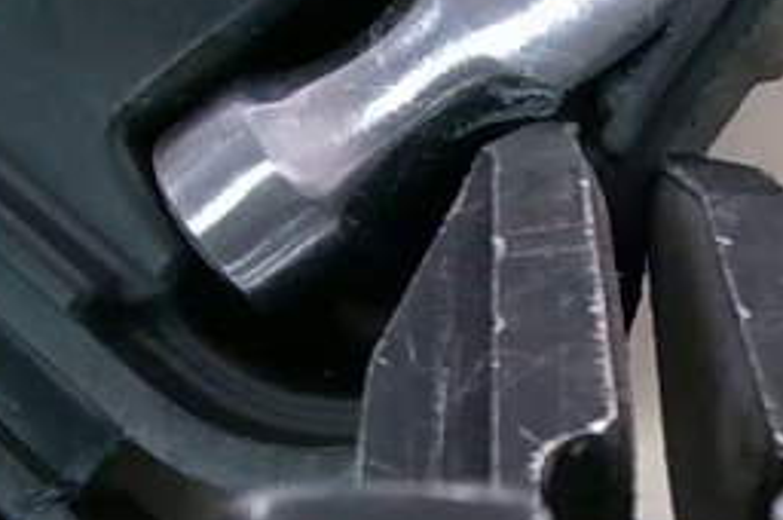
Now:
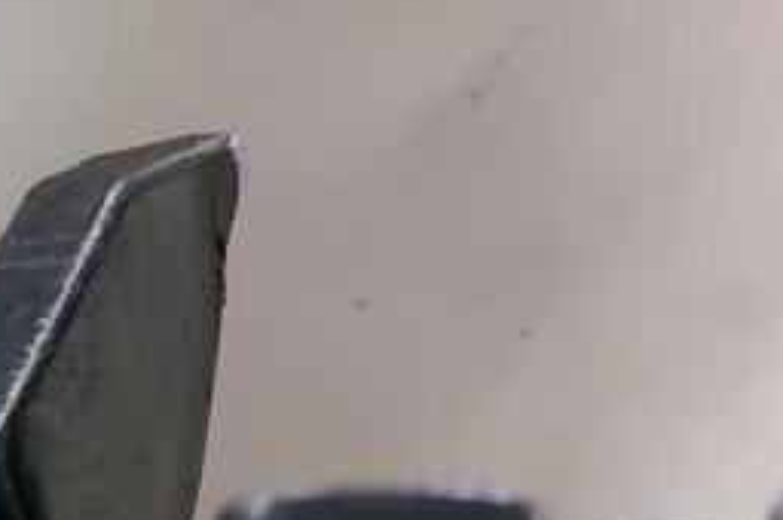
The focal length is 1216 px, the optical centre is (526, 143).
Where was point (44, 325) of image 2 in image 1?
on the gripper
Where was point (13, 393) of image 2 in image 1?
on the gripper
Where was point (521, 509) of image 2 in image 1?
on the gripper
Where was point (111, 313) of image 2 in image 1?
on the gripper
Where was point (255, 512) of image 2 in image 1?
on the gripper
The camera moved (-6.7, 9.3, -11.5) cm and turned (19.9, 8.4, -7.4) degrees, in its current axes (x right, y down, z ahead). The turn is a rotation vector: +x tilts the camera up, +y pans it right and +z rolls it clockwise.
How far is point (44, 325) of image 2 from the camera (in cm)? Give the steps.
In image 1: it moves with the camera, so can't triangulate
Estimated depth ≈ 6.5 cm
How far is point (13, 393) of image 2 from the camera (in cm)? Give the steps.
In image 1: it moves with the camera, so can't triangulate
Estimated depth ≈ 6.1 cm
